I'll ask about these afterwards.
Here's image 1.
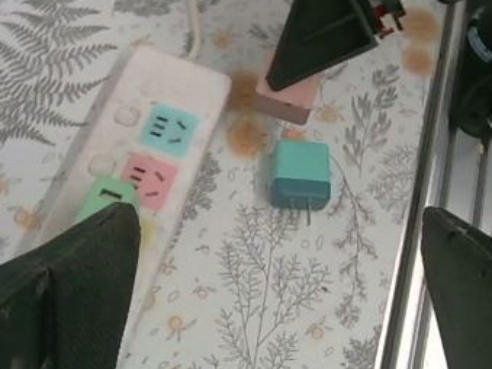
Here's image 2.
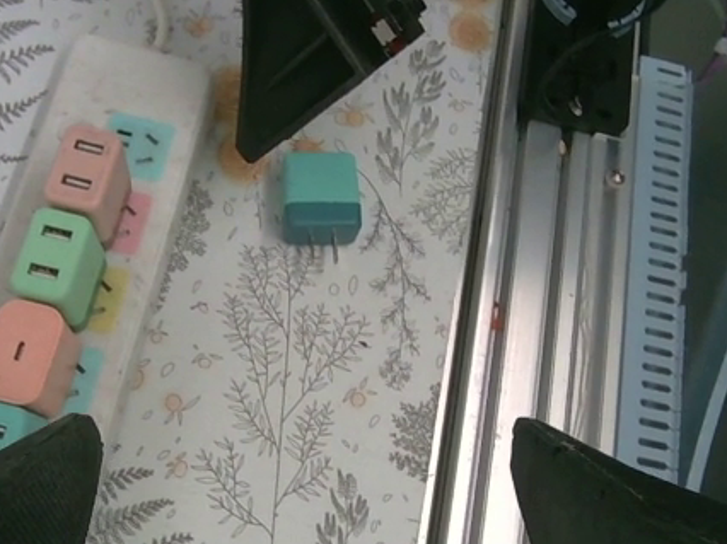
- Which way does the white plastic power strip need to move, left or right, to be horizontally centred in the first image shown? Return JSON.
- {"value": "right"}
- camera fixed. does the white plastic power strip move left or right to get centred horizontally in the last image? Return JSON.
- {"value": "right"}
